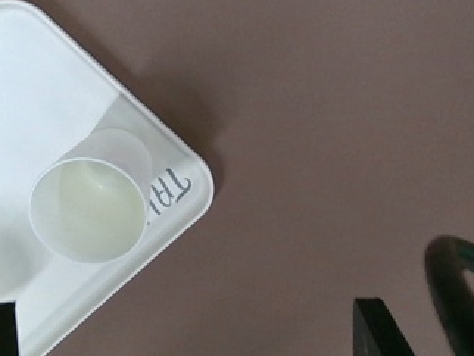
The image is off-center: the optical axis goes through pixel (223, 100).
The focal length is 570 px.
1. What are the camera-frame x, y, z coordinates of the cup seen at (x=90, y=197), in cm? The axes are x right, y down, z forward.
[-9.5, 7.0, 41.0]
